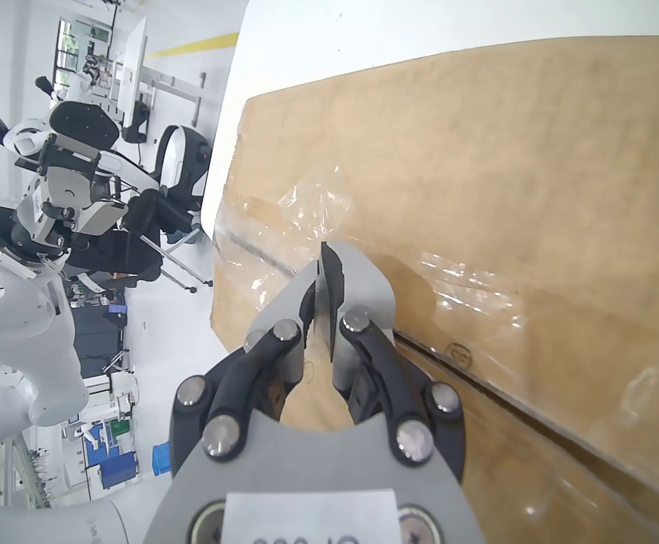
- checking depth order, the spot at pixel 207,413 or the spot at pixel 130,76 nearer the camera?
= spot at pixel 207,413
- I want to know how far the spot at pixel 177,107 is from the spot at pixel 131,529. (in feet)
= 10.6
- how much further is the spot at pixel 177,107 than the spot at pixel 597,312 from the cam
(in feet)
= 7.8
- what depth is the spot at pixel 131,529 at
(in feet)
= 1.1
- How far does the spot at pixel 184,192 sit from the spot at pixel 130,76? (in feet)
= 2.5
